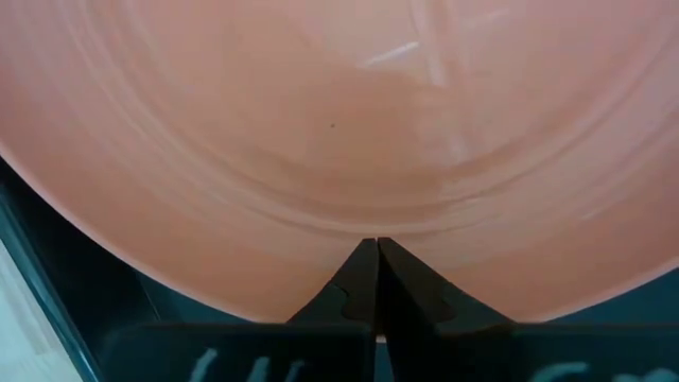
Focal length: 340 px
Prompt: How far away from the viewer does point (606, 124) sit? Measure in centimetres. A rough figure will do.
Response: 12 cm

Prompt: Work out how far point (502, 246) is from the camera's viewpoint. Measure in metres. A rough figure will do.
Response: 0.12 m

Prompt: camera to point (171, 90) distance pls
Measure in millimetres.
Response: 122 mm

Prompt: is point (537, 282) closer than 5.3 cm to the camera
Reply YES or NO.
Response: NO

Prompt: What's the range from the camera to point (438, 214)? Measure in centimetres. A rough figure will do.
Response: 13 cm

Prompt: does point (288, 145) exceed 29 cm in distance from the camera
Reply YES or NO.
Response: NO

